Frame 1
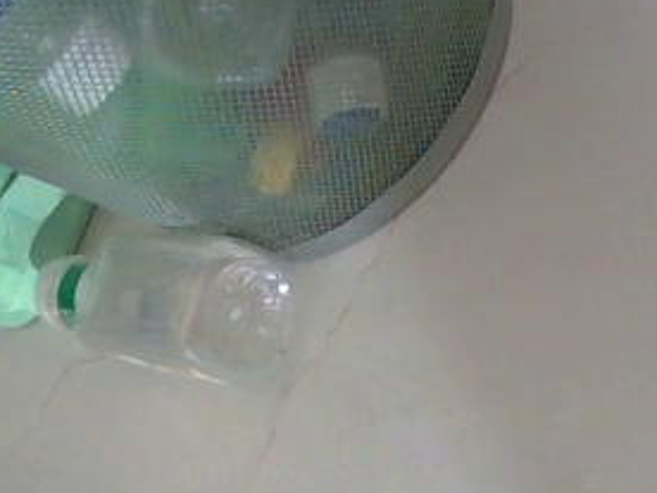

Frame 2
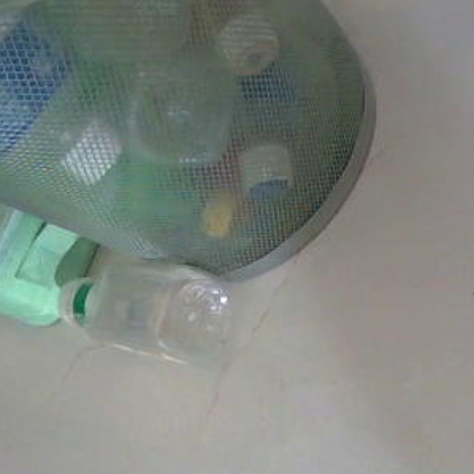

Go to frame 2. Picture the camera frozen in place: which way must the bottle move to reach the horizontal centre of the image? right
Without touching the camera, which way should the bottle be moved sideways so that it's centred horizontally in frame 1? right
